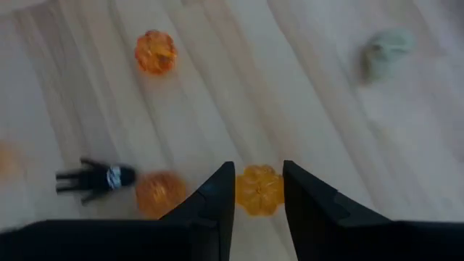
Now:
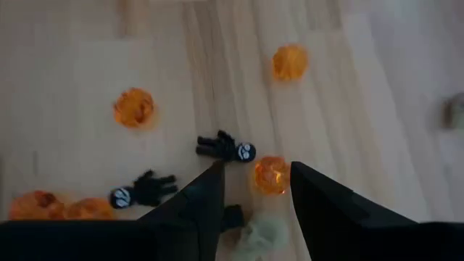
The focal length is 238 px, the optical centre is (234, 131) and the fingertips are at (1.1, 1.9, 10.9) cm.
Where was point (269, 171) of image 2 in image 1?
[151, 191]
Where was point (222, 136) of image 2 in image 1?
[88, 163]
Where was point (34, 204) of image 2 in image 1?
out of view
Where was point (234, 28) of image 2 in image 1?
[88, 29]
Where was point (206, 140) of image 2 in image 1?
[66, 174]
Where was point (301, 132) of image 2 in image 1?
[192, 130]
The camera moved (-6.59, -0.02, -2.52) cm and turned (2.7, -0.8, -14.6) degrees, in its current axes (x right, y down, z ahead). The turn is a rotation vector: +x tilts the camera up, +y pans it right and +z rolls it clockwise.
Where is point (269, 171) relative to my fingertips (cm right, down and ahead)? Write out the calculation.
Same point in image 1: (151, 191)
Lens distortion: small
Without the rotation = (151, 191) rotated by (-2.7, 0.8, 14.6) degrees = (140, 180)
Disparity in x = 140 - 269 = -129 px
Pixels from centre = 140 - 234 = -94 px
Depth = (focal length * move right - pixels from centre * move ahead) / disparity = (238 * (-6.59) - (-94) * (-2.52)) / (-129) = (-1568.42 - 236.88) / (-129) = -1805.3 / (-129) = 14.0 cm
Right of the camera = (x - centre x) * depth / focal length = (269 - 234) * 14.0 / 238 = 2.1 cm
Down from the camera = (y - centre y) * depth / focal length = (171 - 131) * 14.0 / 238 = 2.4 cm
Offset = (right, down, depth) - fingertips = (2.1, 2.4, 14.0) - (1.1, 1.9, 10.9) = (1.0, 0.5, 3.1) cm
Between the fingers? no
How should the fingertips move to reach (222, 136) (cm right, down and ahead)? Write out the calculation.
Same point in image 1: (88, 163)
Lens distortion: small
Without the rotation = (88, 163) rotated by (-2.7, 0.8, 14.6) degrees = (87, 137)
Disparity in x = 87 - 222 = -135 px
Pixels from centre = 87 - 234 = -147 px
Depth = (focal length * move right - pixels from centre * move ahead) / disparity = (238 * (-6.59) - (-147) * (-2.52)) / (-135) = (-1568.42 - 370.44) / (-135) = -1938.86 / (-135) = 14.4 cm
Right of the camera = (x - centre x) * depth / focal length = (222 - 234) * 14.4 / 238 = -0.7 cm
Down from the camera = (y - centre y) * depth / focal length = (136 - 131) * 14.4 / 238 = 0.3 cm
Offset = (right, down, depth) - fingertips = (-0.7, 0.3, 14.4) - (1.1, 1.9, 10.9) = (-1.8, -1.6, 3.5) cm
Between the fingers? no
